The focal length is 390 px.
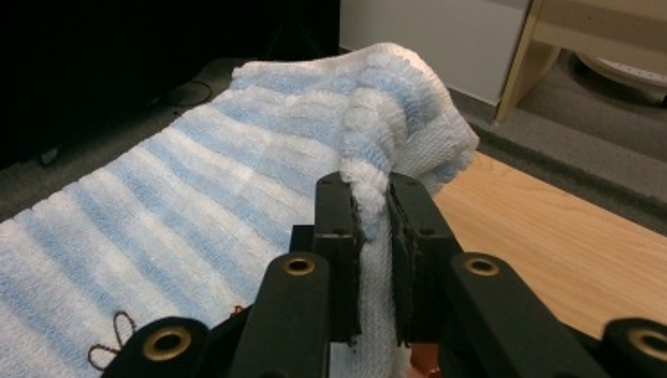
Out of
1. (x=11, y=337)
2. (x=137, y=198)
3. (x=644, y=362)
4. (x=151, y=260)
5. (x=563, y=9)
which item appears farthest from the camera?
(x=563, y=9)

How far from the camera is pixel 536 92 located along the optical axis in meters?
1.537

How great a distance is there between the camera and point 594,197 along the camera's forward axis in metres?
1.185

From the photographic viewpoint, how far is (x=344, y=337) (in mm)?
80

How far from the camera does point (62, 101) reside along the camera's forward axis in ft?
3.906

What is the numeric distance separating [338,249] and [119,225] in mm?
104

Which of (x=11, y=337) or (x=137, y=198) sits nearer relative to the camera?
(x=11, y=337)

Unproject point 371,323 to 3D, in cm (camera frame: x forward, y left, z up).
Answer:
(8.2, -0.8, -2.8)

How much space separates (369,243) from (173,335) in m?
0.046

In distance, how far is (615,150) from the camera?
50.83 inches

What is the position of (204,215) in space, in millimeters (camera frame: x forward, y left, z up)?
(140, 46, -9)

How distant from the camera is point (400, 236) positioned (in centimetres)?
8.4

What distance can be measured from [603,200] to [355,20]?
1057 mm

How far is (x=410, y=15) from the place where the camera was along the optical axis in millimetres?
1361

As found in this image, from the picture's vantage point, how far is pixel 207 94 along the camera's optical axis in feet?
5.078

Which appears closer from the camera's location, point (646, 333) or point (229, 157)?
point (646, 333)

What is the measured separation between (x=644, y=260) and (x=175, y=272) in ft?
1.216

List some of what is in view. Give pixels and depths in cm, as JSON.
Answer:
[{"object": "towel", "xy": [175, 200], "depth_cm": 15.1}]
